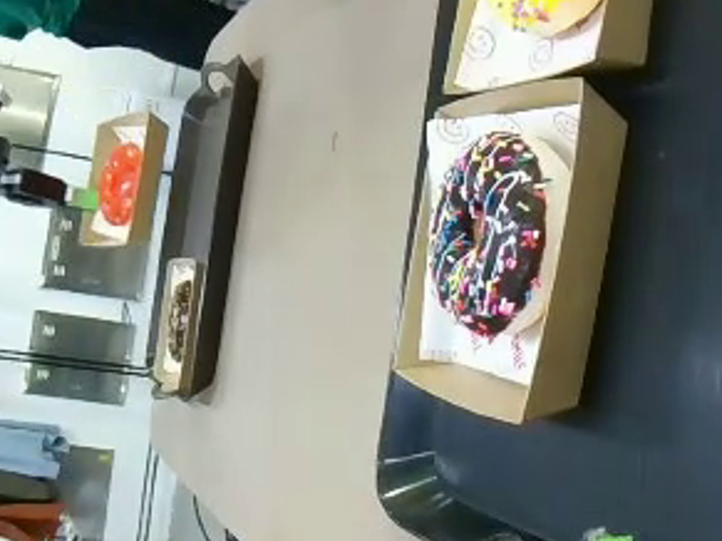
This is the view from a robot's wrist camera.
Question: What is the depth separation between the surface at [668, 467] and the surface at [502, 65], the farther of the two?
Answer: About 10.5 cm

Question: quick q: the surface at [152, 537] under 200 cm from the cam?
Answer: No

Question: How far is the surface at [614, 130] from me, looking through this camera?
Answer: About 36.6 cm

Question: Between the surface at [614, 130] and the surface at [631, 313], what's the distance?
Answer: About 7.7 cm

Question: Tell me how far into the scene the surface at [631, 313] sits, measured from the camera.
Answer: About 35.3 cm

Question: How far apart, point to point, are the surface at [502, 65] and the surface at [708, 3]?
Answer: About 11.4 cm

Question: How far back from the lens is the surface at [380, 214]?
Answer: About 60.6 cm

